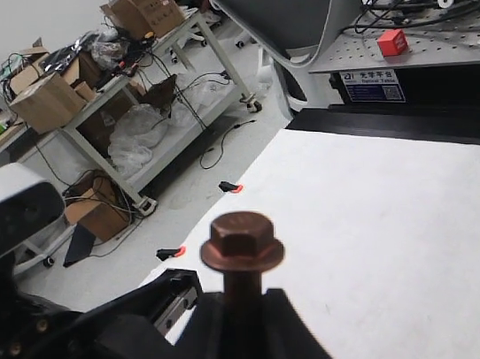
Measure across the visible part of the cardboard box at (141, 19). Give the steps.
Actual size ≈ 39.2 cm
Opposite edges: (111, 19), (183, 19)
Apparent size = 183 − 111 = 72 px
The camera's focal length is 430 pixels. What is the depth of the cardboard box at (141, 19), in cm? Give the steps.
Distance from the camera = focal length × actual size ÷ apparent size = 430 × 39.2 ÷ 72 = 234.1 cm
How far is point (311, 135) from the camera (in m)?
0.825
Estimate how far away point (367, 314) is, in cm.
49.1
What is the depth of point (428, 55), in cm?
67.5
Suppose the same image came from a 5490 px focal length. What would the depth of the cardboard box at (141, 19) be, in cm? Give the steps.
Distance from the camera = focal length × actual size ÷ apparent size = 5490 × 39.2 ÷ 72 = 2989.0 cm
